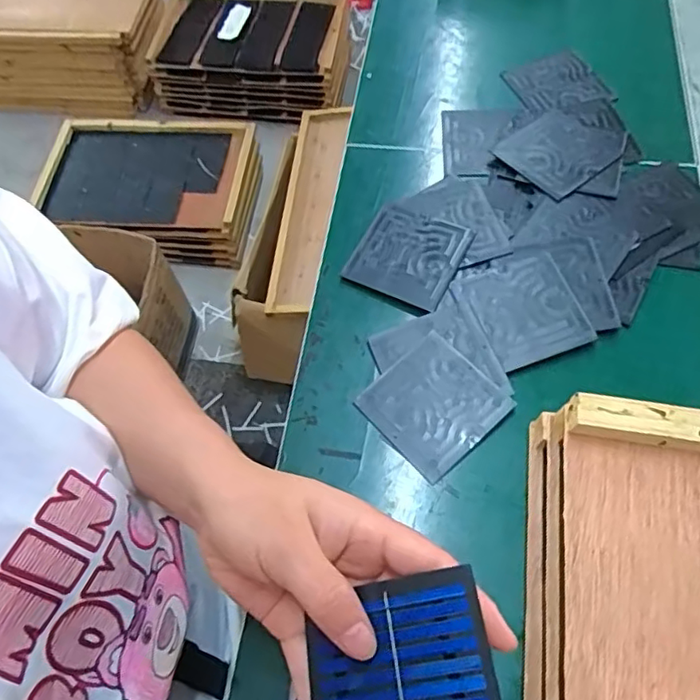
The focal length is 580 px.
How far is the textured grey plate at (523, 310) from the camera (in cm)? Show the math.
Endpoints: (493, 261), (549, 358)
Actual span ≈ 8.2 cm
Apparent span = √((549 - 493)² + (358 - 261)²) = 112 px
Depth = focal length · actual span / apparent span = 580 · 8.2 / 112 = 42.5 cm
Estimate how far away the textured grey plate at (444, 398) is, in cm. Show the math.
Endpoints: (394, 449), (478, 369)
Actual span ≈ 8.0 cm
Apparent span = √((478 - 394)² + (449 - 369)²) = 116 px
Depth = focal length · actual span / apparent span = 580 · 8.0 / 116 = 40.0 cm
